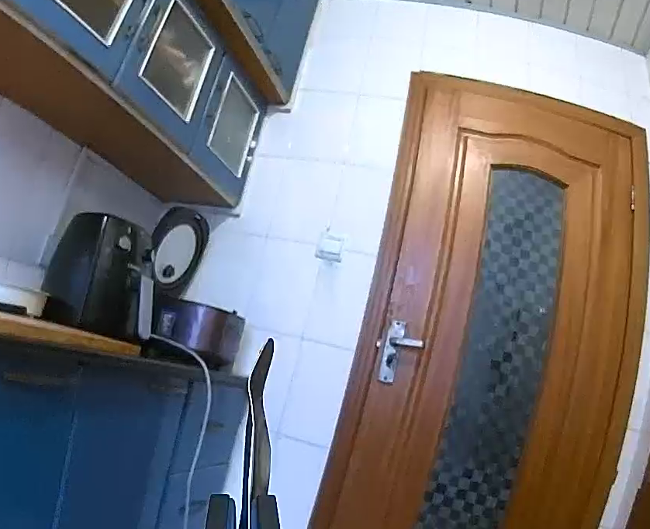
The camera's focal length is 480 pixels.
The z-distance from the camera to pixel (620, 395) is 1.20 m.
From the viewpoint of this photo, pixel (372, 148) is 1.57 m away.
The 3D distance between pixel (438, 451) and pixel (527, 519) comes to 0.34 m.
The distance from the camera to pixel (367, 29) comes out to 1.73 m.
A straight line from pixel (227, 124) to pixel (620, 395) would be 1.42 m long.
From the lens, pixel (438, 451) is about 1.25 m away.
Along the camera's viewing axis, pixel (227, 124) is 1.43 m out.
